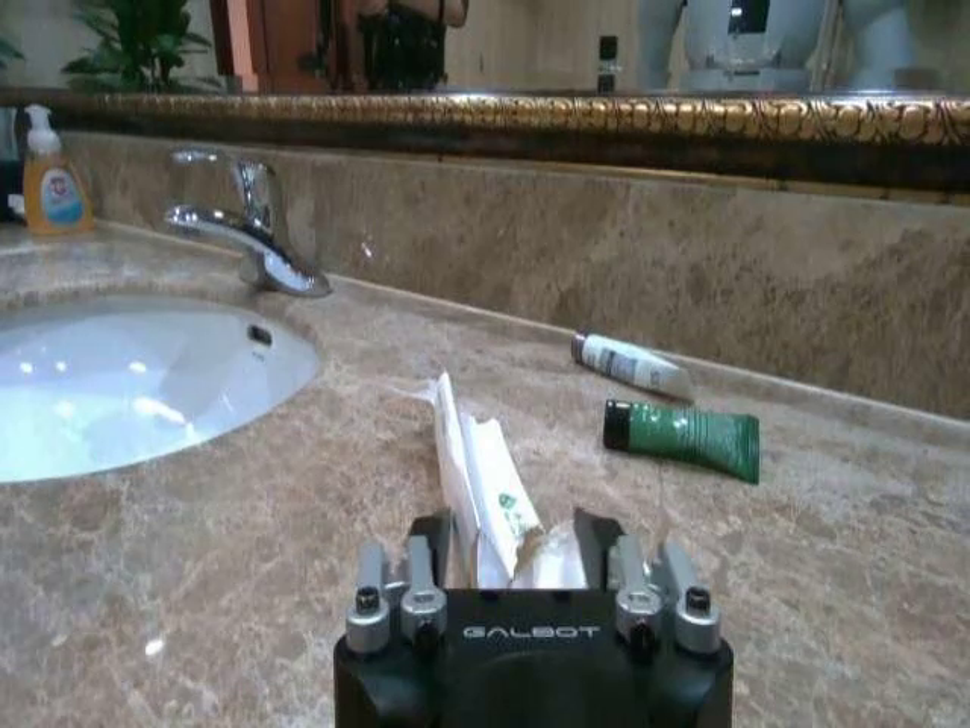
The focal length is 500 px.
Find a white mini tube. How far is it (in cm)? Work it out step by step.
Location: (625, 363)
Edge pixels: (571, 344), (692, 385)
Size in pixels = √((692 - 571)² + (385 - 344)²) = 128 px
Real size ≈ 10.8 cm
Depth = focal length · real size / size in pixels = 500 · 10.8 / 128 = 42.2 cm
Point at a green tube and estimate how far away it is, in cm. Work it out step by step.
Location: (716, 440)
Edge pixels: (604, 431), (759, 450)
Size in pixels = √((759 - 604)² + (450 - 431)²) = 156 px
Real size ≈ 9.8 cm
Depth = focal length · real size / size in pixels = 500 · 9.8 / 156 = 31.4 cm
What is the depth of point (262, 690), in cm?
19.0
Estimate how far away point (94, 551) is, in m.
0.247
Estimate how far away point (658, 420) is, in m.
0.328
